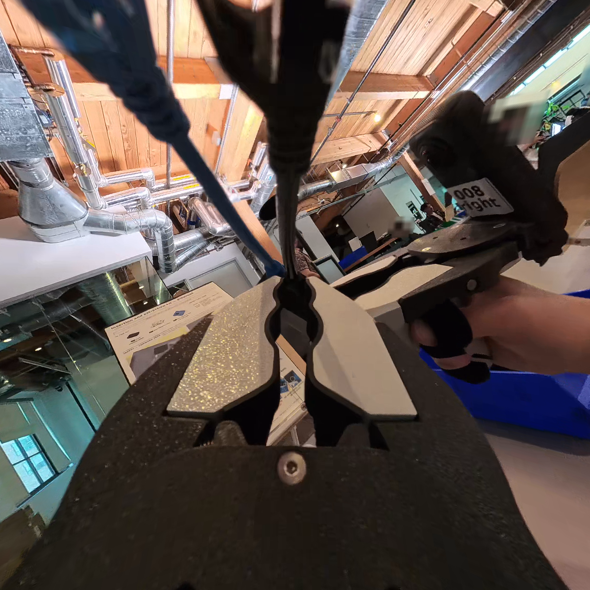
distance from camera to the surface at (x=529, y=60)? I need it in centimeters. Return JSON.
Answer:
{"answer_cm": 413.7}
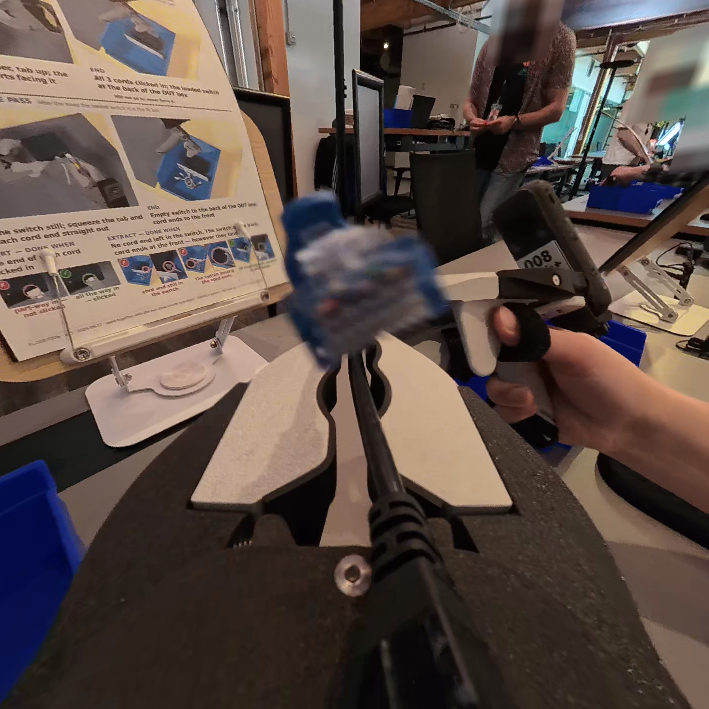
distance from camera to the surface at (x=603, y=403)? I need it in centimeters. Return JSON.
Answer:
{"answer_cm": 20.1}
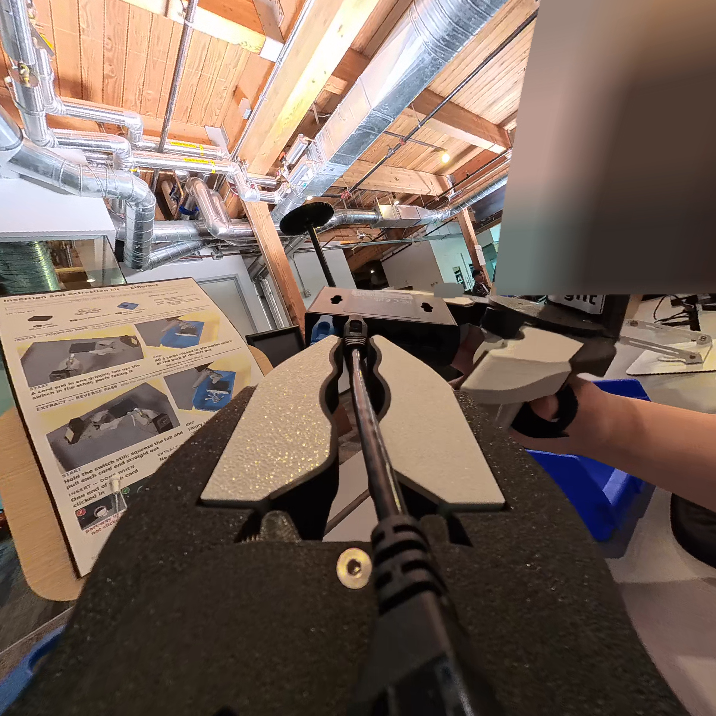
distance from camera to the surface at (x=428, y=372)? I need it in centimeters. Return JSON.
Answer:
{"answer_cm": 10.4}
